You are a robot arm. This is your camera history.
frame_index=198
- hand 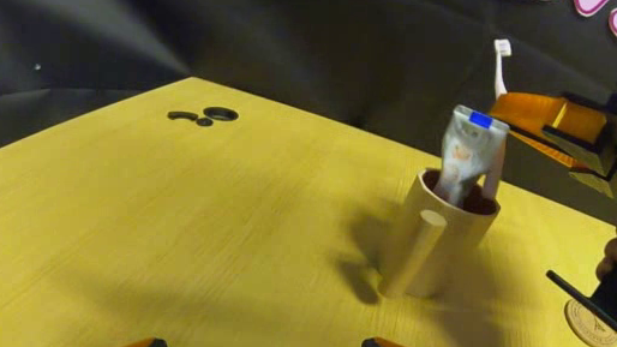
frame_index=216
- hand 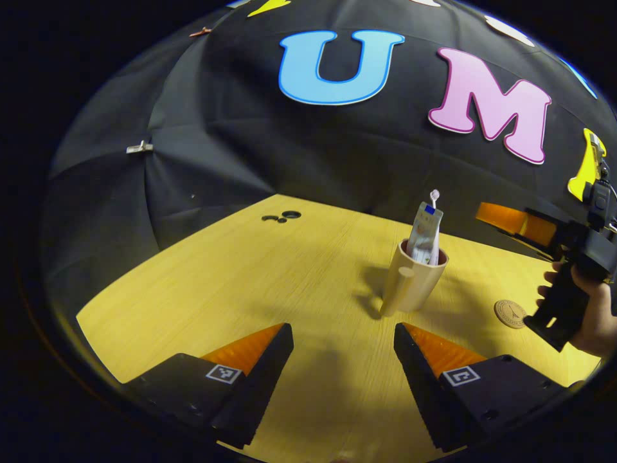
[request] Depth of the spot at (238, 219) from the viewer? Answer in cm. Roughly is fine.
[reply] Roughly 50 cm from the viewpoint.
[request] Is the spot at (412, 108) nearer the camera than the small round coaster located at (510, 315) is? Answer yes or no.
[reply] No.
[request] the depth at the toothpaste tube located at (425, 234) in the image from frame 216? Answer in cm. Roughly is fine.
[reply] Looks like 23 cm.
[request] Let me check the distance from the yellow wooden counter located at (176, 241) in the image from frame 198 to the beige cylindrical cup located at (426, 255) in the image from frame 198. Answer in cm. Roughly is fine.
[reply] 19 cm
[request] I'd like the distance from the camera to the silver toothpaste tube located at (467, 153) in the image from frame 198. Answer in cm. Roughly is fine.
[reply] Maybe 27 cm.
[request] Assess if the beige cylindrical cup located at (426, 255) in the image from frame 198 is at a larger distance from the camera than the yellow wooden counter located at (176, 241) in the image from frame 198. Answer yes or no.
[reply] No.
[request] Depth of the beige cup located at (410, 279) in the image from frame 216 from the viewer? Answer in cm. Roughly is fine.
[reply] Close to 19 cm.
